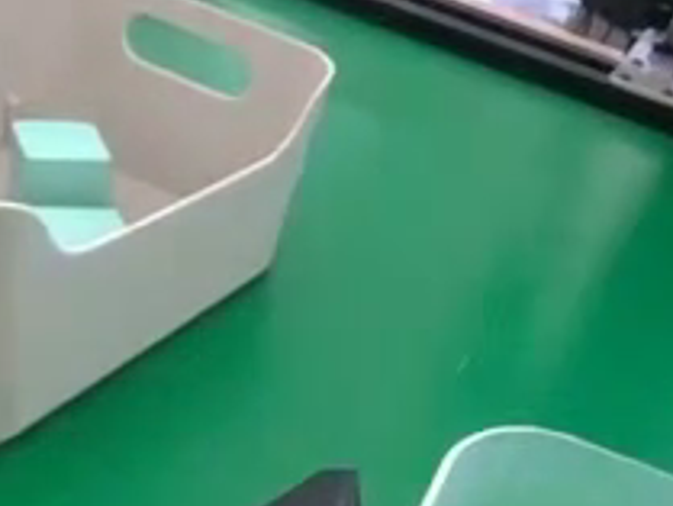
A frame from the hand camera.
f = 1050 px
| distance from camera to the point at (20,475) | 0.295 metres |
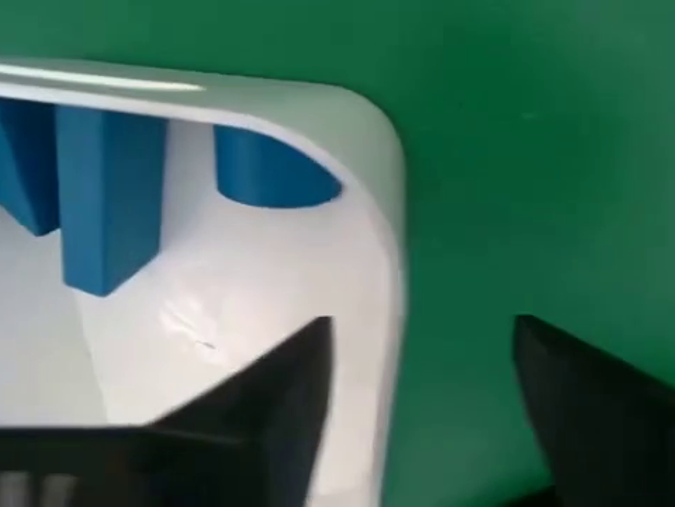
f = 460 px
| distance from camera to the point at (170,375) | 0.213 metres |
